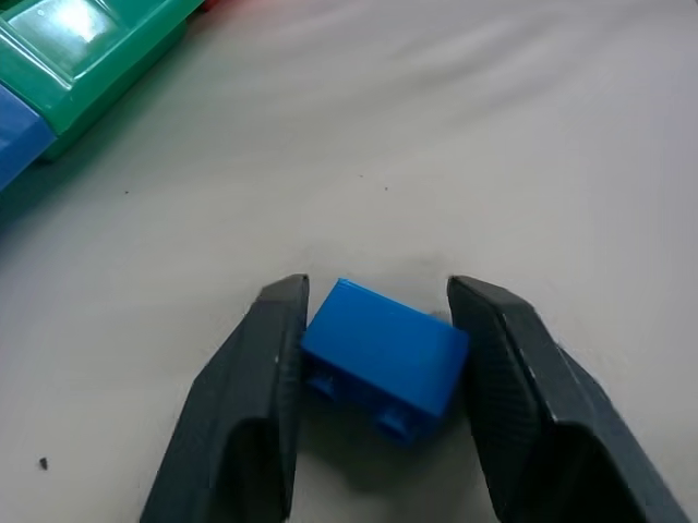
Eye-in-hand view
Input: I want to know how far the surface at (341, 500) is from the camera.
Output: 8.1 cm.
Input: Does the surface at (2, 175) or the surface at (188, 403) sit farther from the camera?
Output: The surface at (2, 175).
Input: At what distance from the camera does the surface at (406, 467) appear?
Output: 8.2 cm.
Input: what is distance of the surface at (58, 102) to the camera
Output: 12.8 cm.
Input: Estimate how far from the lens the surface at (553, 373) is.
Output: 6.6 cm.
Input: I'm checking: the surface at (410, 343) further than 19 cm from the camera? True or false?
Output: False.
